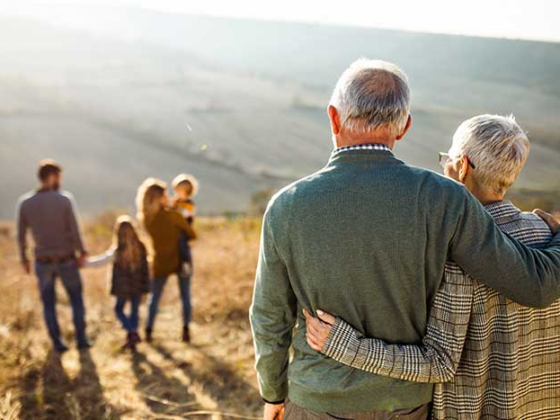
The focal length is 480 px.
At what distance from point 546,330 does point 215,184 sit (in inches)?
919

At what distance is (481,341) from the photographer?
1.49 meters

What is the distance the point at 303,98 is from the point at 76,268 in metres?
23.1

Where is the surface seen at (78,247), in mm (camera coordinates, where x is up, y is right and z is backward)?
(-354, -1886, -4395)

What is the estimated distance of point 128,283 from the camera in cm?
451

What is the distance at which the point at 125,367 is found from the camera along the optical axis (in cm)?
413

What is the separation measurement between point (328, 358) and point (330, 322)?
14cm

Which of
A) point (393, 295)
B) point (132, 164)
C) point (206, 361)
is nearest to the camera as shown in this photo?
point (393, 295)

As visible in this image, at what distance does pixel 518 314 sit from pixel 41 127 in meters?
33.2

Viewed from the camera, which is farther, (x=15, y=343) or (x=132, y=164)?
(x=132, y=164)

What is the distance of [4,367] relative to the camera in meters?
3.92

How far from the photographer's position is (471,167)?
160cm

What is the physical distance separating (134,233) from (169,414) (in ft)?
5.89

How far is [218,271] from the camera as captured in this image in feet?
20.0

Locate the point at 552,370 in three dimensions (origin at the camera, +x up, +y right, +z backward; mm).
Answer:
(-537, 911, -1653)

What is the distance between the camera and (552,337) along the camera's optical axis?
1631 millimetres

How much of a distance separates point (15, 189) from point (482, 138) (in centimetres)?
2828

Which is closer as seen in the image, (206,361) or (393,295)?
(393,295)

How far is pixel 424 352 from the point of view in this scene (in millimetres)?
1439

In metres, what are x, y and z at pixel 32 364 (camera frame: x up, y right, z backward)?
(-1.33, -2.13, -4.02)

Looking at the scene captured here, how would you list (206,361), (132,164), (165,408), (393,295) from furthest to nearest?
(132,164), (206,361), (165,408), (393,295)

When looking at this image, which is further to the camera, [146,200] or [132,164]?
[132,164]

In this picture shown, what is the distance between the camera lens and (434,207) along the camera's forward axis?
1.30m
